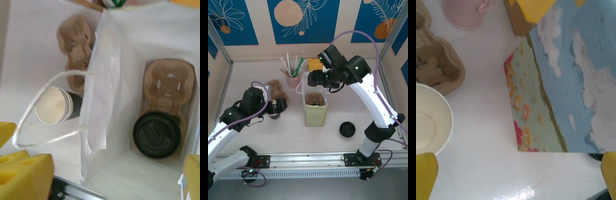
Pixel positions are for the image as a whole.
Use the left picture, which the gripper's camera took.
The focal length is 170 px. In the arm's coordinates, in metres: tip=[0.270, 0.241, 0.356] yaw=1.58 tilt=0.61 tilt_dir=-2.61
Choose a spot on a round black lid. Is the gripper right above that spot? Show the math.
Round black lid: pixel (157, 134)
Going straight down, the gripper lands at: (159, 127)
Error right in the image ≈ -0.003 m
Error up in the image ≈ -0.012 m
Image right, in the arm's axes = (cos(yaw), sin(yaw)) = (cos(1.58), sin(1.58)) = (-0.009, 1.000)
Image up, in the arm's axes = (-sin(yaw), cos(yaw)) = (-1.000, -0.009)
Move = error right × image right + error up × image up = -0.003 × (-0.009, 1.000) + (-0.012) × (-1.000, -0.009) = (0.012, -0.003) m
Goal = tip + move = (0.270, 0.241) + (0.012, -0.003) = (0.282, 0.238) m
Distance to move = √(0.012² + (-0.003)²) = 0.012 m
Lined up (within 0.02 m)? 0.012 < 0.02, so yes
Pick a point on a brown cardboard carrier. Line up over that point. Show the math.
Brown cardboard carrier: pixel (169, 83)
Going straight down, the gripper lands at: (159, 127)
Error right in the image ≈ 0.013 m
Error up in the image ≈ 0.096 m
Image right, in the arm's axes = (cos(yaw), sin(yaw)) = (cos(1.58), sin(1.58)) = (-0.009, 1.000)
Image up, in the arm's axes = (-sin(yaw), cos(yaw)) = (-1.000, -0.009)
Move = error right × image right + error up × image up = 0.013 × (-0.009, 1.000) + 0.096 × (-1.000, -0.009) = (-0.096, 0.012) m
Goal = tip + move = (0.270, 0.241) + (-0.096, 0.012) = (0.174, 0.253) m
Distance to move = √((-0.096)² + 0.012²) = 0.097 m
Lined up to begin with (within 0.02 m)? 0.097 ≥ 0.02, so no
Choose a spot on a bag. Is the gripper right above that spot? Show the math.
Bag: pixel (113, 64)
Going straight down, the gripper lands at: (159, 127)
Error right in the image ≈ -0.055 m
Error up in the image ≈ 0.098 m
Image right, in the arm's axes = (cos(yaw), sin(yaw)) = (cos(1.58), sin(1.58)) = (-0.009, 1.000)
Image up, in the arm's axes = (-sin(yaw), cos(yaw)) = (-1.000, -0.009)
Move = error right × image right + error up × image up = -0.055 × (-0.009, 1.000) + 0.098 × (-1.000, -0.009) = (-0.098, -0.056) m
Goal = tip + move = (0.270, 0.241) + (-0.098, -0.056) = (0.172, 0.185) m
Distance to move = √((-0.098)² + (-0.056)²) = 0.113 m
Lined up (within 0.02 m)? 0.113 ≥ 0.02, so no
